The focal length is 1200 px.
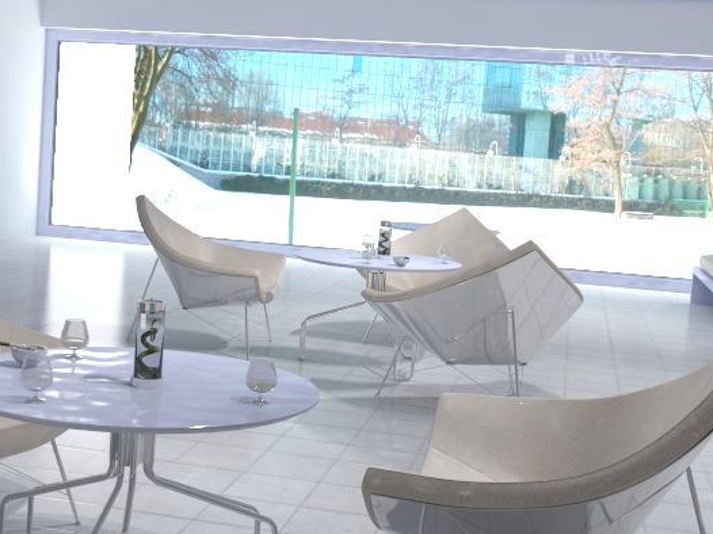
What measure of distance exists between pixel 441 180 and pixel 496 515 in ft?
33.7

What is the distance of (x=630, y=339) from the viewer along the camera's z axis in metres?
7.54

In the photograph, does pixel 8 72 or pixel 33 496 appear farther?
pixel 8 72

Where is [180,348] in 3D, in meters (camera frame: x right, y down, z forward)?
(-0.89, 0.41, 6.03)

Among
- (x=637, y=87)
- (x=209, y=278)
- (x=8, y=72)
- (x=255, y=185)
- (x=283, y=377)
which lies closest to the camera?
(x=283, y=377)

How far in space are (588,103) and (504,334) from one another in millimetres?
7582

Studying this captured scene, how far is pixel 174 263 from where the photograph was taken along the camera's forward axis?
5738 millimetres

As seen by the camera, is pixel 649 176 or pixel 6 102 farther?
pixel 649 176

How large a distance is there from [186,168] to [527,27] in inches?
167

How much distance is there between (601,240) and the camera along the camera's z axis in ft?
40.0

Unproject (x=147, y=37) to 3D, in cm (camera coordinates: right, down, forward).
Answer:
(-197, -216, 1114)

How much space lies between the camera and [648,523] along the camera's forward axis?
3.74m

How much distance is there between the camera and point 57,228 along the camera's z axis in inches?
451

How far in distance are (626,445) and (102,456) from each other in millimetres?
1864

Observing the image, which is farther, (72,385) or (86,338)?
(86,338)

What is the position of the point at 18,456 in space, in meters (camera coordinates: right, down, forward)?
(-1.11, 0.62, 3.88)

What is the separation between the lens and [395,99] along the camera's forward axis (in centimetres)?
1242

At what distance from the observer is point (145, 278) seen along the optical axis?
8769 mm

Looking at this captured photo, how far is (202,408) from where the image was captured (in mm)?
2430

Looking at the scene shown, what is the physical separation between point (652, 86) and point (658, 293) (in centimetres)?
262

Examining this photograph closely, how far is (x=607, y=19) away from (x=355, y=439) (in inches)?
266

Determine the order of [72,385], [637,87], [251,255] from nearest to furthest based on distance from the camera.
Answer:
[72,385], [251,255], [637,87]

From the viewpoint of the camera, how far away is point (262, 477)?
3874 millimetres
